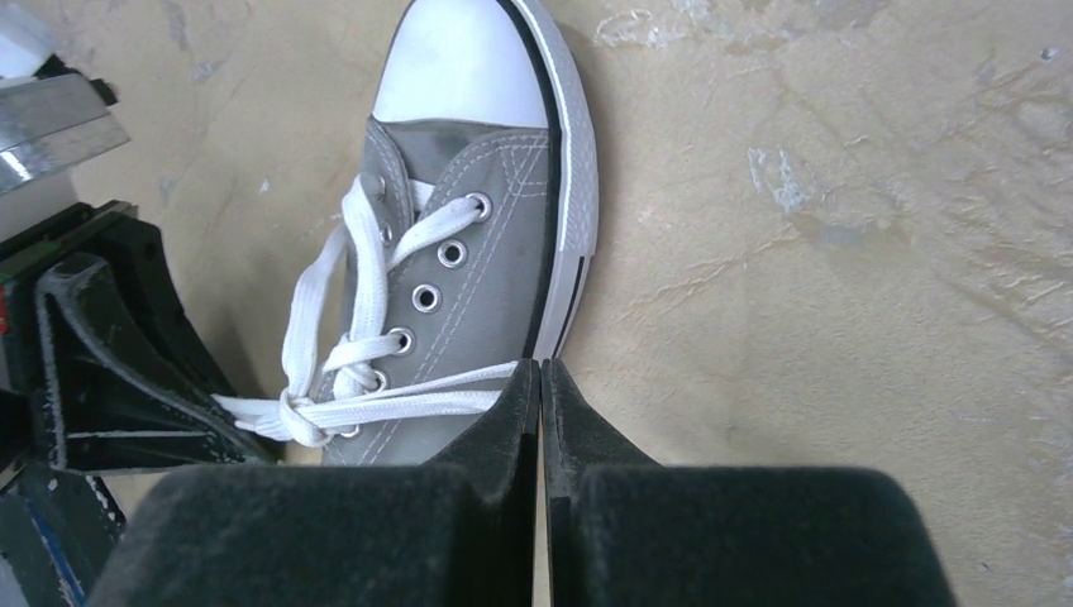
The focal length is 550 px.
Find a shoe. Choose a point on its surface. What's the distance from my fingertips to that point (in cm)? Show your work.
Where the fingertips would meet: at (540, 368), depth ≈ 15.0 cm
Shoe: at (463, 239), depth ≈ 17.4 cm
Ahead = object depth − fingertip depth = 17.4 − 15.0 = 2.4 cm
Right of the fingertips ≈ -2.5 cm
Down from the fingertips ≈ -3.8 cm
Straight-line distance = √(ahead² + right² + down²) = √(2.4² + (-2.5)² + (-3.8)²) = 5.1 cm
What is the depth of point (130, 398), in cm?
22.3
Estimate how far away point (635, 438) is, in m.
0.19
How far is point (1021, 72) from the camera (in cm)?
14.7
